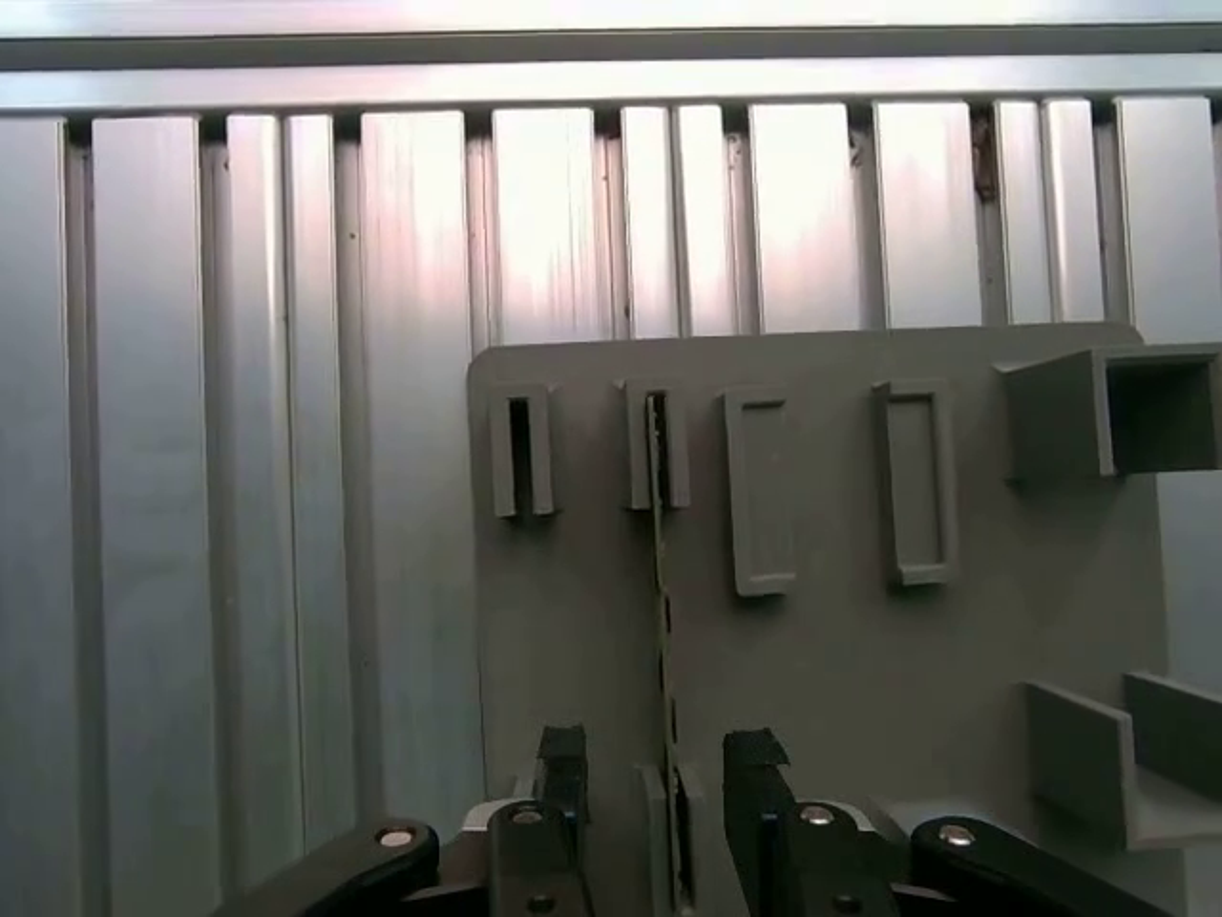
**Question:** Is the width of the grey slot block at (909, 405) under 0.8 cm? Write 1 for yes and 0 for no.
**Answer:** 0

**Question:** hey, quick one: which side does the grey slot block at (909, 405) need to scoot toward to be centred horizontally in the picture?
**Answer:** Left.

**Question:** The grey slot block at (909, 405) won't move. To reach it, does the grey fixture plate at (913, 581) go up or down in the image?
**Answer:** Up.

